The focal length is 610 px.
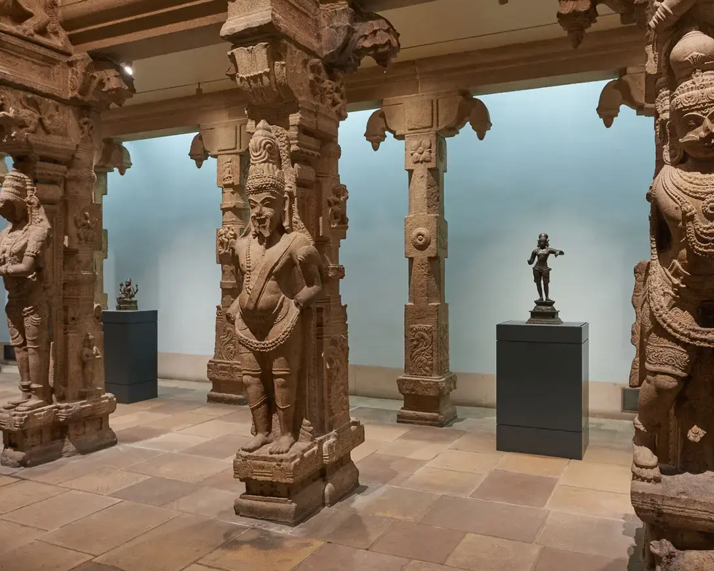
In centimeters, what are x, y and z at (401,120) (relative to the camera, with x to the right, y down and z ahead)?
(50, -184, 679)

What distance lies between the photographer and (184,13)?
473 centimetres

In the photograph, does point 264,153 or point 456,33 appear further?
point 456,33

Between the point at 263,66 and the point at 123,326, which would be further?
the point at 123,326

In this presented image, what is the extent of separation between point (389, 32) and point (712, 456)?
3270 mm

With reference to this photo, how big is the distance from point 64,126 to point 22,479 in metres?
2.98

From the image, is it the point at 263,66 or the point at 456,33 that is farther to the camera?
the point at 456,33

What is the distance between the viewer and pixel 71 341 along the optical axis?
550 cm

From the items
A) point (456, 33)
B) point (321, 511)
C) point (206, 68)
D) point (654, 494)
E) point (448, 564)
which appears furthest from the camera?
point (206, 68)

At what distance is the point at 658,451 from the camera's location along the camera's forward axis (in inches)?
119

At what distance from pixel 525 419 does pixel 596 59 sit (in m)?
3.52

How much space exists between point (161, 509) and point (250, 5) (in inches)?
132

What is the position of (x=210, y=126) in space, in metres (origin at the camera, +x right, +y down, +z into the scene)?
(-1.90, -2.06, 7.96)

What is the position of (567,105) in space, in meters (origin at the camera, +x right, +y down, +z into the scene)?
(2.49, -2.12, 7.15)

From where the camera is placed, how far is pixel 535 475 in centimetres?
488

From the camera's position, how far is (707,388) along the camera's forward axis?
2.90m

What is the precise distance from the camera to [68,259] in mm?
5494

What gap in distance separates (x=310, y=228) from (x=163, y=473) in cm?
239

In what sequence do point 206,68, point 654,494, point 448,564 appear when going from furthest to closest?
point 206,68
point 448,564
point 654,494

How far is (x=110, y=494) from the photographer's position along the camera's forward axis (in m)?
4.52

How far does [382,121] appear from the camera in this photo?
7.06m

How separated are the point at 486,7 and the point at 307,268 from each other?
3.19m

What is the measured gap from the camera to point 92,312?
567cm
